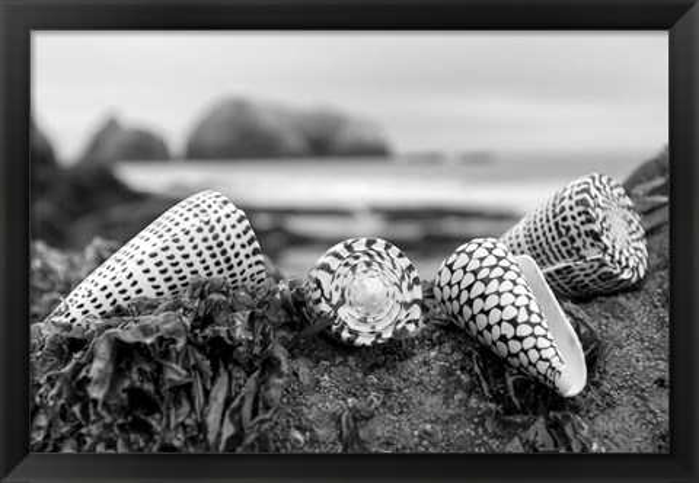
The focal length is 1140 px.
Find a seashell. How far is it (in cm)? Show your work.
Location: (174, 258)
Edges: (48, 316), (251, 227)
Span in pixels = sqrt((251 - 48)^2 + (316 - 227)^2) = 222 px
True span ≈ 7.8 cm
Depth = focal length * true span / span in pixels = 1140 * 7.8 / 222 = 40.1 cm
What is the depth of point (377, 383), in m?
0.389
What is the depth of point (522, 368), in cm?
38.6
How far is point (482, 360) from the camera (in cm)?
39.3
